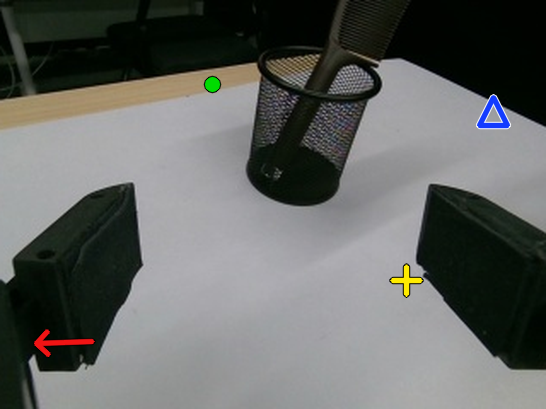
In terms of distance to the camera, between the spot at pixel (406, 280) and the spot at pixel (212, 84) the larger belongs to the spot at pixel (212, 84).
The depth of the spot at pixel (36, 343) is 6.7 cm.
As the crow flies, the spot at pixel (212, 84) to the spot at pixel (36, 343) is 46.6 cm.
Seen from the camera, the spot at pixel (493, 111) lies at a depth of 51.7 cm.
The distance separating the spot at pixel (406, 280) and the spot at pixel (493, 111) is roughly 37.4 cm.
